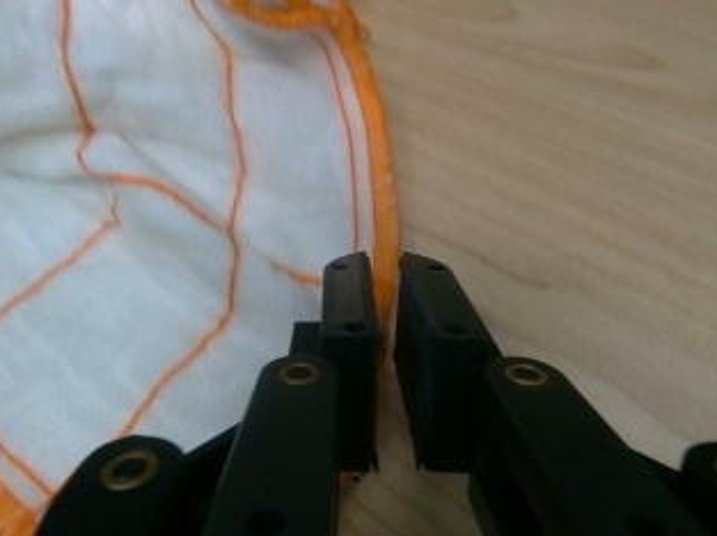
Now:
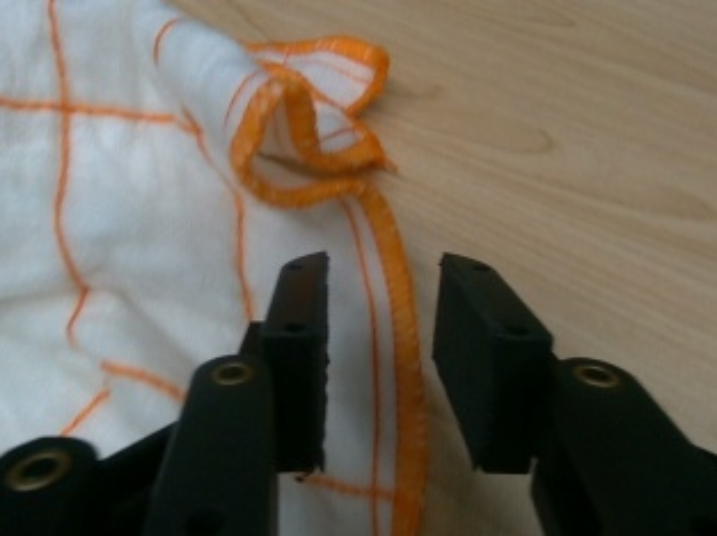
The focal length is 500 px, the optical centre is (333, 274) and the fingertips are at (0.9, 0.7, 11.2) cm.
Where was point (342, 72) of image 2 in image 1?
out of view
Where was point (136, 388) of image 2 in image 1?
[142, 191]
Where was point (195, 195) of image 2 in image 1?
[188, 47]
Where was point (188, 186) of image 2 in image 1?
[181, 40]
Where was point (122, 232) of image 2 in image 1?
[123, 67]
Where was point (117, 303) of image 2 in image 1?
[120, 142]
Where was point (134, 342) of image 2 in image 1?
[138, 166]
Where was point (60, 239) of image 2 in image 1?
[68, 71]
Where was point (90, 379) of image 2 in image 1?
[98, 210]
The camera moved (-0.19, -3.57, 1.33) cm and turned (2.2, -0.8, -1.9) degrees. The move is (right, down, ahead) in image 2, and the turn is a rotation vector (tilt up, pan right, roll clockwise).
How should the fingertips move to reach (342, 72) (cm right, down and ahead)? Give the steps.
In image 1: out of view, so can't triangulate
Depth ≈ 16.9 cm
Right of the camera = (x - centre x) × depth / focal length = (342 - 333) × 16.9 / 500 = 0.3 cm
Down from the camera = (y - centre y) × depth / focal length = (72 - 274) × 16.9 / 500 = -6.8 cm
From the fingertips = (right, down, depth) - fingertips = (0.3, -6.8, 16.9) - (0.9, 0.7, 11.2) = (-0.6, -7.5, 5.7) cm
Between the fingers? no
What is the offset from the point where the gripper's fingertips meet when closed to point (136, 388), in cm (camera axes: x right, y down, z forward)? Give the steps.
In image 1: (142, 191)
Lens distortion: small
Without the rotation = (142, 191) rotated by (-2.2, 0.8, 1.9) degrees = (154, 205)
Disparity in y = 205 - 388 = -183 px
Pixels from centre = 205 - 274 = -69 px
Depth = (focal length × move down - pixels from centre × move ahead) / disparity = (500 × (-3.57) - (-69) × 1.33) / (-183) = (-1785 - (-91.77)) / (-183) = -1693.23 / (-183) = 9.3 cm
Right of the camera = (x - centre x) × depth / focal length = (136 - 333) × 9.3 / 500 = -3.7 cm
Down from the camera = (y - centre y) × depth / focal length = (388 - 274) × 9.3 / 500 = 2.1 cm
From the fingertips = (right, down, depth) - fingertips = (-3.7, 2.1, 9.3) - (0.9, 0.7, 11.2) = (-4.6, 1.4, -1.9) cm
Between the fingers? maybe
